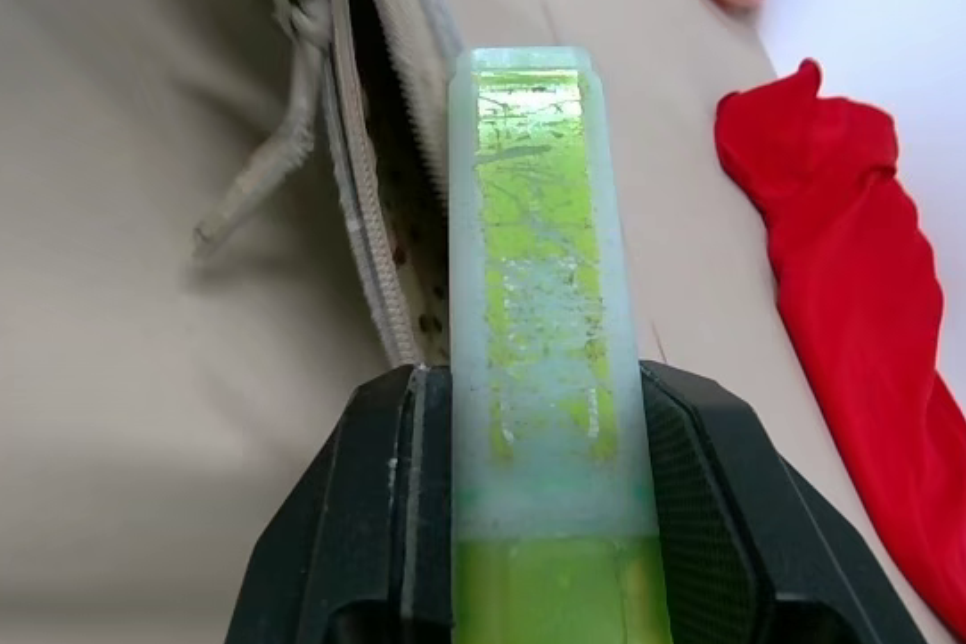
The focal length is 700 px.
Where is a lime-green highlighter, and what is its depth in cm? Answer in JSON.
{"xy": [528, 243], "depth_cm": 9.6}
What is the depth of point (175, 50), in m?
0.19
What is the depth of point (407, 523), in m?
0.07
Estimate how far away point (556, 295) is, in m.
0.09
